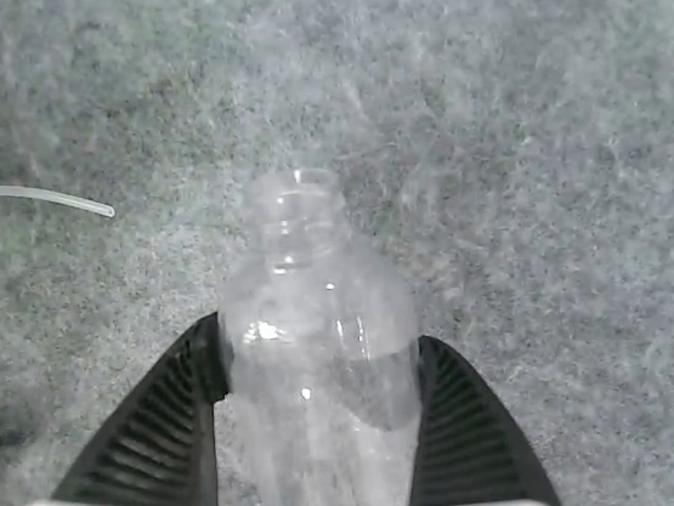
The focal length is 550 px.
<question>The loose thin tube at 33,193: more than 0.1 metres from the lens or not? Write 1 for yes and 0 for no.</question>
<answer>1</answer>
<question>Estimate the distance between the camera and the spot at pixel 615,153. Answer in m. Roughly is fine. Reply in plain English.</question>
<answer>It's roughly 0.17 metres from the lens.</answer>
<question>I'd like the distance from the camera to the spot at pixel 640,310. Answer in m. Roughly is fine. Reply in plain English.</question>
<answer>It's roughly 0.18 metres from the lens.</answer>
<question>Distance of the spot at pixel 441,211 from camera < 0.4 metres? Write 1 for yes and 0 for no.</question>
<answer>1</answer>
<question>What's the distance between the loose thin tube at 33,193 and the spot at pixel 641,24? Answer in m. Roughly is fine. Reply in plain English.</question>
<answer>About 0.20 metres, straight-line.</answer>
